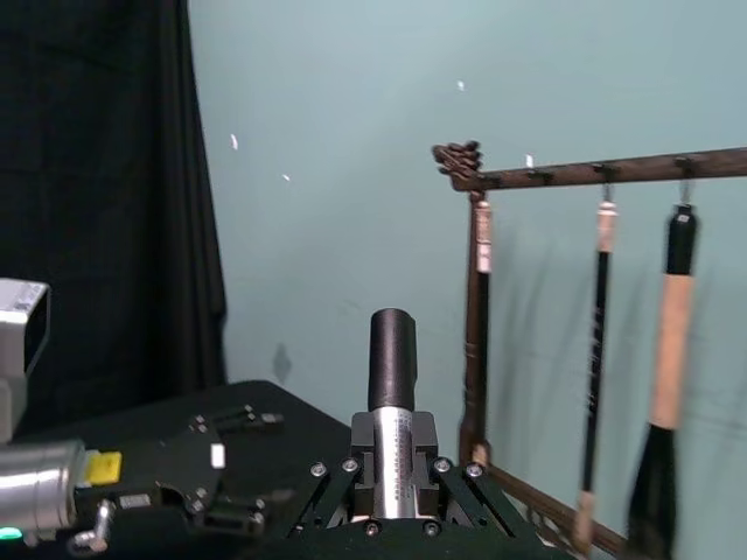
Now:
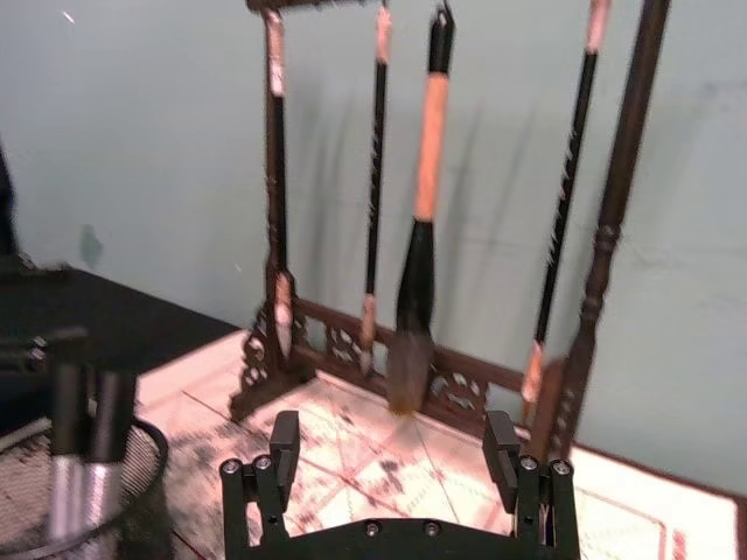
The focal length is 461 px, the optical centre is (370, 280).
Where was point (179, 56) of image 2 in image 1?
[375, 207]
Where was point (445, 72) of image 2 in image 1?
[688, 273]
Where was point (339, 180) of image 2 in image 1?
[532, 331]
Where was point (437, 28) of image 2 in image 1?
[678, 226]
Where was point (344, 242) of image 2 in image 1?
[537, 395]
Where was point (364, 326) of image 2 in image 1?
[579, 524]
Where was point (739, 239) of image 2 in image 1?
out of view
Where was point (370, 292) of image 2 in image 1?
[588, 489]
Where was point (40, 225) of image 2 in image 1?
[244, 339]
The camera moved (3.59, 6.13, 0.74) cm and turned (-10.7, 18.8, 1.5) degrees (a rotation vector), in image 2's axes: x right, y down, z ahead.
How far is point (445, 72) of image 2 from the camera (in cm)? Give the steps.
Same point in image 1: (688, 273)
Lens distortion: small
Corrected for the turn = (688, 273) rotated by (10.7, -18.8, -1.5) degrees = (503, 187)
Disparity in y = 187 − 72 = 115 px
Pixels from centre = 187 − 280 = -93 px
Depth = (focal length × move down − pixels from centre × move ahead) ÷ disparity = (461 × 6.13 − (-93) × 0.74) ÷ 115 = (2825.93 − (-68.82)) ÷ 115 = 2894.75 ÷ 115 = 25.2 cm
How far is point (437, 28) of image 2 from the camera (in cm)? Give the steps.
Same point in image 1: (678, 226)
Lens distortion: small
Corrected for the turn = (678, 226) rotated by (10.7, -18.8, -1.5) degrees = (498, 144)
Disparity in y = 144 − 28 = 116 px
Pixels from centre = 144 − 280 = -136 px
Depth = (focal length × move down − pixels from centre × move ahead) ÷ disparity = (461 × 6.13 − (-136) × 0.74) ÷ 116 = (2825.93 − (-100.64)) ÷ 116 = 2926.57 ÷ 116 = 25.2 cm
